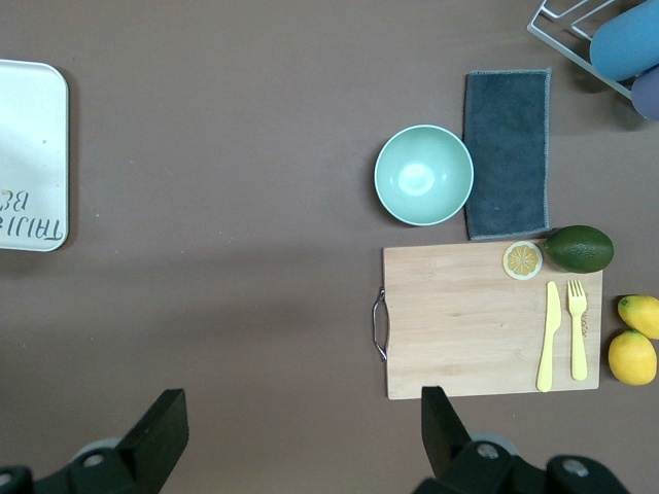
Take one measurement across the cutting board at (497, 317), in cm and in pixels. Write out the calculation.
Physical size: about 32.2 cm
Edges: (389, 323), (600, 313)
Size in the image = sqrt((600 - 389)^2 + (323 - 313)^2) = 211 px
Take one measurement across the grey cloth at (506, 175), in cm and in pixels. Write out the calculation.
Physical size: about 23.8 cm
Edges: (506, 237), (507, 71)
Size in the image = sqrt((507 - 506)^2 + (237 - 71)^2) = 166 px
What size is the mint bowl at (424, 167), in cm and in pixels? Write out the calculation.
Physical size: about 13.6 cm
Edges: (424, 125), (424, 225)
Size in the image = 225 - 125 = 100 px
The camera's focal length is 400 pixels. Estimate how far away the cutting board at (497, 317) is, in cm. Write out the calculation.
Depth = focal length * physical size / size in the image = 400 * 32.2 / 211 = 61.0 cm
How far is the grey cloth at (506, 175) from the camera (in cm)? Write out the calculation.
Depth = focal length * physical size / size in the image = 400 * 23.8 / 166 = 57.3 cm
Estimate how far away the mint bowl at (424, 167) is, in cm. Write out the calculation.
Depth = focal length * physical size / size in the image = 400 * 13.6 / 100 = 54.4 cm
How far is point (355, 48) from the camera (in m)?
0.562
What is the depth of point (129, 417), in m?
0.620
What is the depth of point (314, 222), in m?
0.589
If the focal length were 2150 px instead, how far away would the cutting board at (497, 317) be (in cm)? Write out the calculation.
Depth = focal length * physical size / size in the image = 2150 * 32.2 / 211 = 328.1 cm
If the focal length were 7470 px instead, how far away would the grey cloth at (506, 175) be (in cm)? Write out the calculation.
Depth = focal length * physical size / size in the image = 7470 * 23.8 / 166 = 1071.0 cm
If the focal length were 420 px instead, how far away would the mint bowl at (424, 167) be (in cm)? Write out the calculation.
Depth = focal length * physical size / size in the image = 420 * 13.6 / 100 = 57.1 cm
